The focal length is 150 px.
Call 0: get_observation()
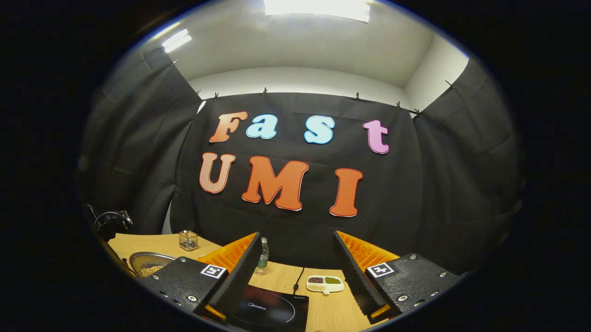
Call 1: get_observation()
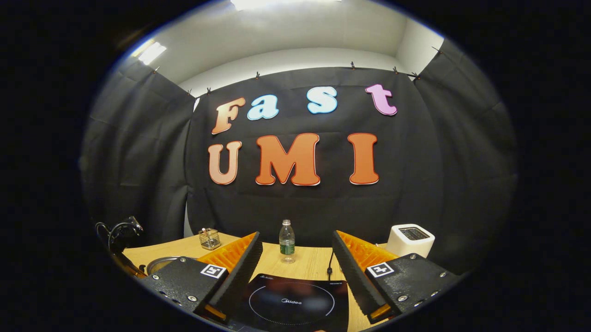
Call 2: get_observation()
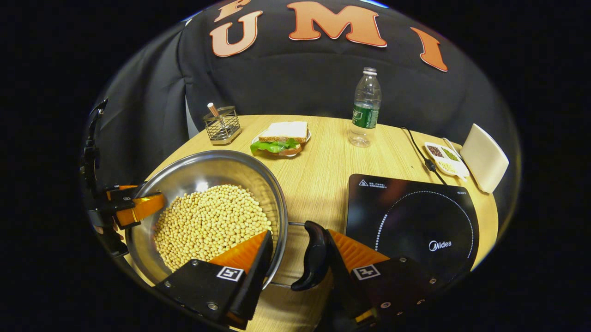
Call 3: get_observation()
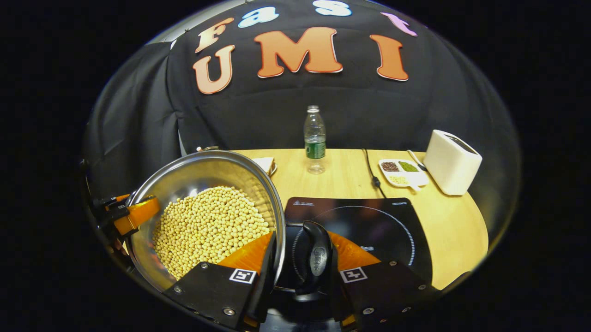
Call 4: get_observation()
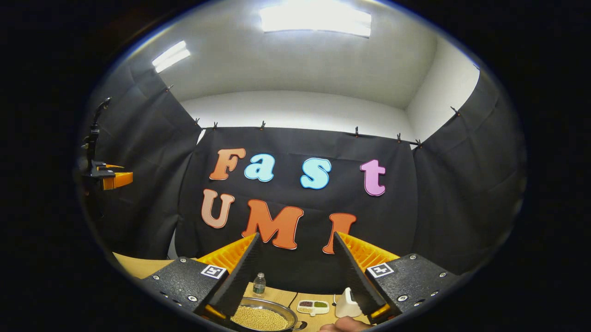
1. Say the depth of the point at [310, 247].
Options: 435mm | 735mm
735mm
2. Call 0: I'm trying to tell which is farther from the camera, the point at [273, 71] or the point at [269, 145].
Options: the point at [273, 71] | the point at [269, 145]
the point at [273, 71]
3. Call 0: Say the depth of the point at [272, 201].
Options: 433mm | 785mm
785mm
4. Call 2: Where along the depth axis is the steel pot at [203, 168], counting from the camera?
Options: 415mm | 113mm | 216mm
216mm
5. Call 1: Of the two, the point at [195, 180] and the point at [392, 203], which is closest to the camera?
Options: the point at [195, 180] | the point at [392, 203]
the point at [392, 203]
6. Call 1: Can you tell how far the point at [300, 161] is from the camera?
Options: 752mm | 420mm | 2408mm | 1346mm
752mm
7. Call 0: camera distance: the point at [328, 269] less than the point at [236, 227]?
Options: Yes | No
Yes
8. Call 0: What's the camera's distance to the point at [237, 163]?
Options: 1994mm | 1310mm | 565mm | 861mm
861mm
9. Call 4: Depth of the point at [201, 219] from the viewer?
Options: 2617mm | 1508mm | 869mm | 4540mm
869mm
